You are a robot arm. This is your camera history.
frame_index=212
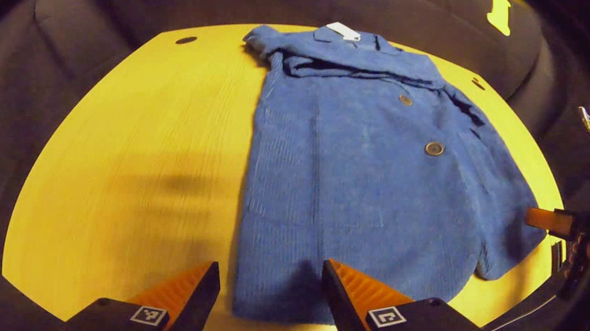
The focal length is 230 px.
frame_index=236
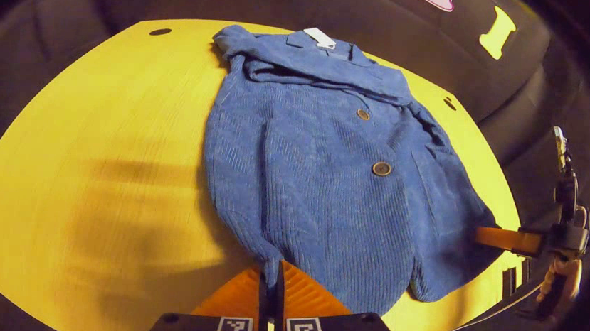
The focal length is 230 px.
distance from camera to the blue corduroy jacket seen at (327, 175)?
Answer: 8.7 in
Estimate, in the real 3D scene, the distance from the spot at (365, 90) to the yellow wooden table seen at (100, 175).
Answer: 14.5 in
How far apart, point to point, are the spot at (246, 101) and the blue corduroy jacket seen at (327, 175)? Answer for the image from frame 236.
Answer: 5.3 in
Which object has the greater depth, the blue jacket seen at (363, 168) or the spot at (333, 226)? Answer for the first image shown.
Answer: the blue jacket seen at (363, 168)
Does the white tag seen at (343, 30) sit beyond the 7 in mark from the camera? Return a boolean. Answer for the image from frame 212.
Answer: true
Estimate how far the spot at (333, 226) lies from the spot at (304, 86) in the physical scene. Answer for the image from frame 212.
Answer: 8.3 in
